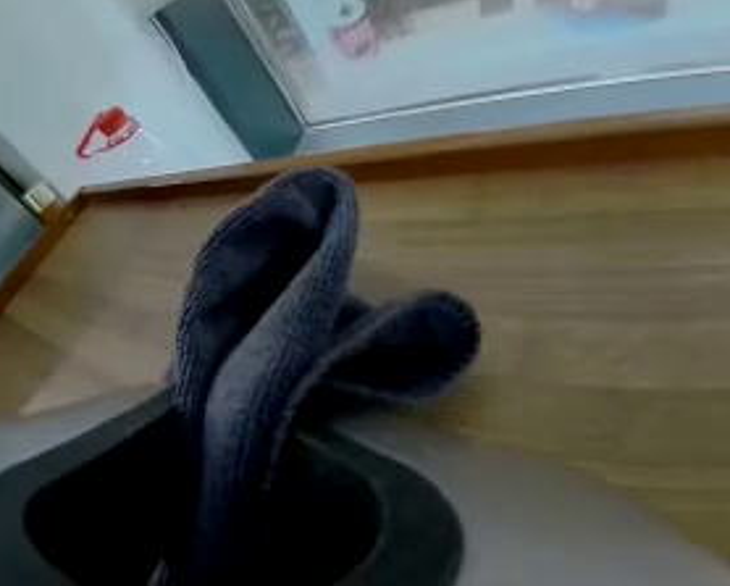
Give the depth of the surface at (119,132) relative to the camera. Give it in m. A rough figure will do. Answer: 0.30 metres
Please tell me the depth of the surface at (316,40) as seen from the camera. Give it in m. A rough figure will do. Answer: 0.63 metres
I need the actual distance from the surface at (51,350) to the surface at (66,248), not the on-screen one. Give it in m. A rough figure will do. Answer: 0.11 metres
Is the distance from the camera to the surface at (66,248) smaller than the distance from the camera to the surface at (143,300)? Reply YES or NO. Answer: NO
